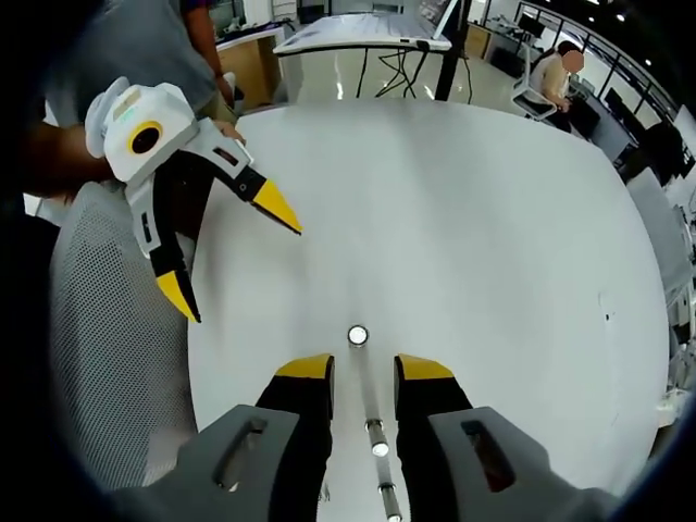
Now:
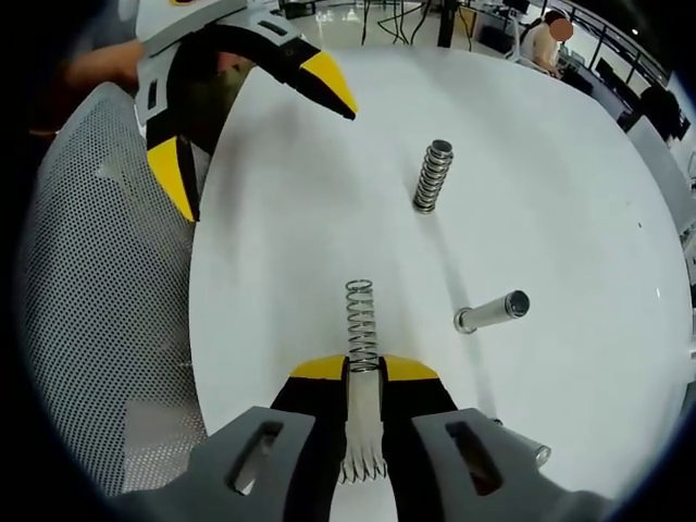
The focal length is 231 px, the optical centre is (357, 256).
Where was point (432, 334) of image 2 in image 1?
[345, 432]
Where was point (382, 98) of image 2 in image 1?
[349, 199]
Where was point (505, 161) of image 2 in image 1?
[454, 285]
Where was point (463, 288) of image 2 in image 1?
[374, 408]
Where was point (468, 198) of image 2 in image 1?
[398, 334]
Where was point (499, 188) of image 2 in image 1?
[435, 321]
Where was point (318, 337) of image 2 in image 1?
hidden
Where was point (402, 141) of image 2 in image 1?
[355, 267]
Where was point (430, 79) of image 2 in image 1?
[408, 163]
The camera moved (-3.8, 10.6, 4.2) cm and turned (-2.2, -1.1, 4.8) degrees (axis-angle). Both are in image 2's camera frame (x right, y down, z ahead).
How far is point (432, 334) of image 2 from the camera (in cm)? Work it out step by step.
Match in image 1: (345, 432)
Lens distortion: too large to triangulate
Estimated depth ≈ 12.6 cm
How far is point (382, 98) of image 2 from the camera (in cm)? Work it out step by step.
Match in image 1: (349, 199)
Lens distortion: too large to triangulate
Estimated depth ≈ 22.1 cm
